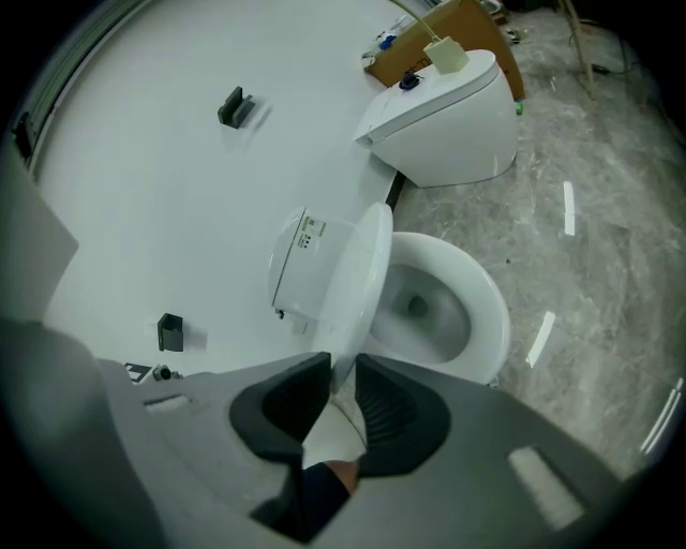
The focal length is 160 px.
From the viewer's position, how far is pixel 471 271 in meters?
0.222

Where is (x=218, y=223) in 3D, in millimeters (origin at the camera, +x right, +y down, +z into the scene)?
(-581, -233, 623)

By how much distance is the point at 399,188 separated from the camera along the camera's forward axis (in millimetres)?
1030

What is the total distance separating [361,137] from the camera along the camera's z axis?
628 mm

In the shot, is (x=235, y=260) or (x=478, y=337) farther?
(x=235, y=260)

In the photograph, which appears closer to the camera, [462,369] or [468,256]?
[462,369]

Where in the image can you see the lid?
(359, 272)

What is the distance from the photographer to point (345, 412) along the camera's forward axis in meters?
0.873

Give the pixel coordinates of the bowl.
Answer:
[451, 312]

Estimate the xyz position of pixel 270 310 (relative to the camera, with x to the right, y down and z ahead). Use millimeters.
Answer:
(-411, 207, 855)

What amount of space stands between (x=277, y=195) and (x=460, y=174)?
2.945 feet

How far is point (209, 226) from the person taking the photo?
23.94 inches

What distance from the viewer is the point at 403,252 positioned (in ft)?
1.123

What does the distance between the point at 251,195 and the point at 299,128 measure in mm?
434

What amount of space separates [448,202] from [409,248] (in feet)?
2.139

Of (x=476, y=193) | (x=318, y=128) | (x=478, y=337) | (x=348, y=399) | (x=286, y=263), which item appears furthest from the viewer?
(x=348, y=399)

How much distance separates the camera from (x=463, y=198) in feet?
2.141

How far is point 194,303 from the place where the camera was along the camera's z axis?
0.649 metres

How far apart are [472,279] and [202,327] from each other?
43.97 inches
